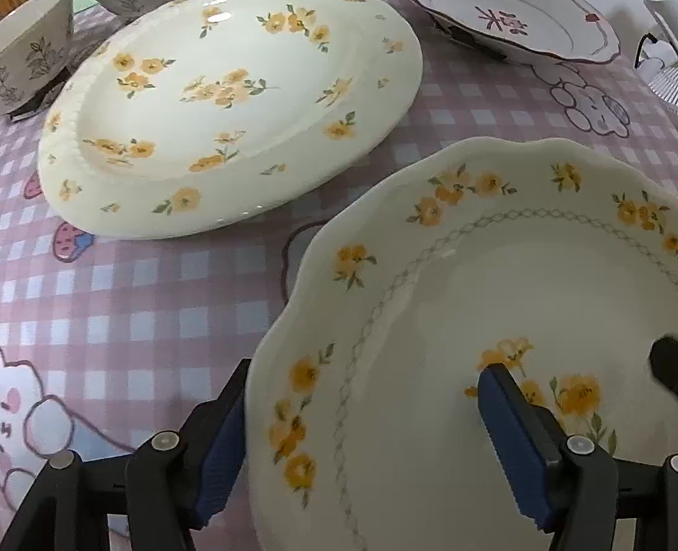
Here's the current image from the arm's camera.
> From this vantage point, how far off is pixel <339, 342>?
11.4 cm
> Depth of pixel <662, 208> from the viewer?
12.1 cm
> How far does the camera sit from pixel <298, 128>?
16.3 cm
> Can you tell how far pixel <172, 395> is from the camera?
13.1 cm
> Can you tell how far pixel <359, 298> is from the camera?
11.9 cm
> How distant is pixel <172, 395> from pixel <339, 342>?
7.1 cm
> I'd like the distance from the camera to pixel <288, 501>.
8.7 cm
